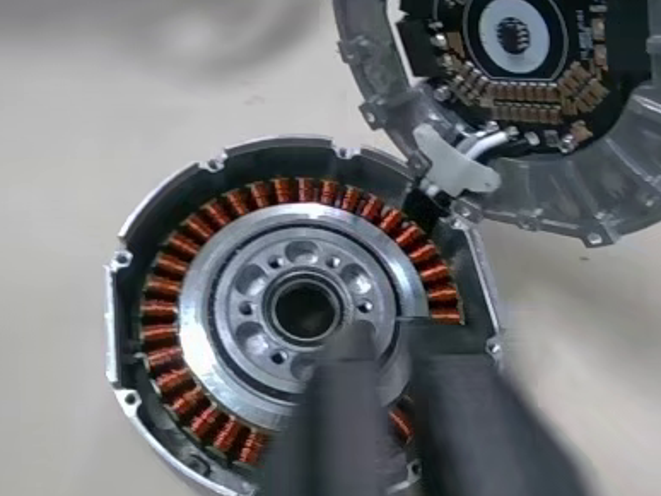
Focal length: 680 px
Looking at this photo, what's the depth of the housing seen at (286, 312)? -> 161 millimeters
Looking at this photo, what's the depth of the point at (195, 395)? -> 149 millimeters
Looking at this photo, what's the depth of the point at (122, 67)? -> 215 millimeters
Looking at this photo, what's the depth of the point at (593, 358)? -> 180 millimeters
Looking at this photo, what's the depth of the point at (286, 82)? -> 218 millimeters
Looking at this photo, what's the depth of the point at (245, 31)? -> 227 millimeters
